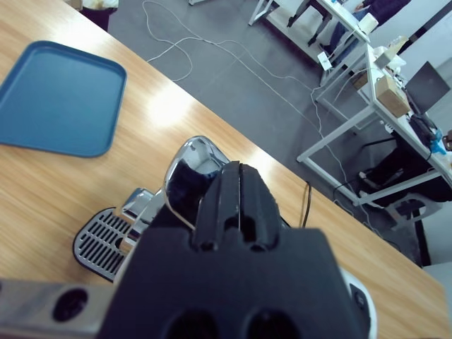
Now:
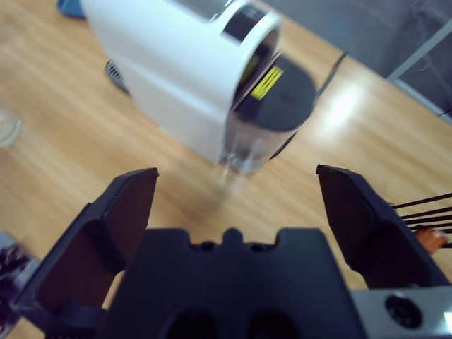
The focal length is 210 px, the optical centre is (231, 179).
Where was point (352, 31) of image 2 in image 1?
[270, 114]
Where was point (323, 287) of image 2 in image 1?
on the gripper
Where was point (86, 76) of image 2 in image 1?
[31, 253]
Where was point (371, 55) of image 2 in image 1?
[286, 135]
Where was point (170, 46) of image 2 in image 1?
out of view
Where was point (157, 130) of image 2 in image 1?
hidden
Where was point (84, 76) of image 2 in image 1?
[27, 253]
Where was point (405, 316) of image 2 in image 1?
on the gripper
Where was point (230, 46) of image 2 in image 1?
out of view
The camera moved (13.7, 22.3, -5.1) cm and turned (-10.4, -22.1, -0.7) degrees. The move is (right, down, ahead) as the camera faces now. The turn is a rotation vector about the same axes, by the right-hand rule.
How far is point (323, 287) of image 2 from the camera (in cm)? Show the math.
In image 1: it moves with the camera, so can't triangulate
Depth by eye ≈ 4.5 cm
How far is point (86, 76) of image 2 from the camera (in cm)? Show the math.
In image 1: (31, 253)
Lens distortion: too large to triangulate
Depth by eye ≈ 38.2 cm
